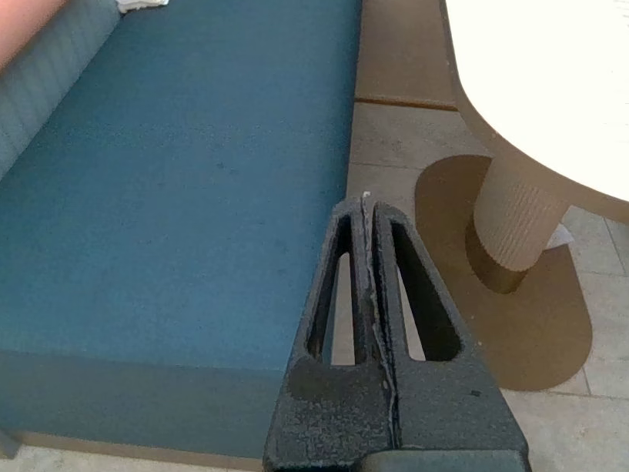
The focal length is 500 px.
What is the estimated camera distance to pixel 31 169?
77.9 centimetres

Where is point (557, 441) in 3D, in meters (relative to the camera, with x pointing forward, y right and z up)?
(1.014, 0.490, -0.414)

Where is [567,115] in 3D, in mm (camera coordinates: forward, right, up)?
(404, 204, 98)

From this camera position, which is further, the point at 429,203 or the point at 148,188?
the point at 429,203

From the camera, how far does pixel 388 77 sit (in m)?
1.67

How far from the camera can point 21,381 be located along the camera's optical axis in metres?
0.67

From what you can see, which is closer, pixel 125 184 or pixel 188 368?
pixel 188 368

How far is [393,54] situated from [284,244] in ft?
3.71

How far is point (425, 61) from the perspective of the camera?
1.61 metres

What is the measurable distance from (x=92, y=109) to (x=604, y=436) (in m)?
1.18

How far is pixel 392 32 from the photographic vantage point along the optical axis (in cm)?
155.1

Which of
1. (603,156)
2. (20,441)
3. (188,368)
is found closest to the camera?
(603,156)

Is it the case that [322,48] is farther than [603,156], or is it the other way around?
[322,48]

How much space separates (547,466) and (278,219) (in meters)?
0.74

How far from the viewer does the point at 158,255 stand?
67.3cm

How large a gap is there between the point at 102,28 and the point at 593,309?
128.5 cm

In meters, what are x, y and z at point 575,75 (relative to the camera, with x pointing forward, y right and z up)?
(0.446, 0.234, 0.144)

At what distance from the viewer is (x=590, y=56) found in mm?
469

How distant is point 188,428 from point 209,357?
249mm

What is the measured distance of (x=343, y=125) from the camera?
2.943ft

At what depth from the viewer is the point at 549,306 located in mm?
1190

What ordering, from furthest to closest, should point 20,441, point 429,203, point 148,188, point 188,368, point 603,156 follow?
point 429,203
point 20,441
point 148,188
point 188,368
point 603,156

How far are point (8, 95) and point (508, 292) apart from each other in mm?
1089
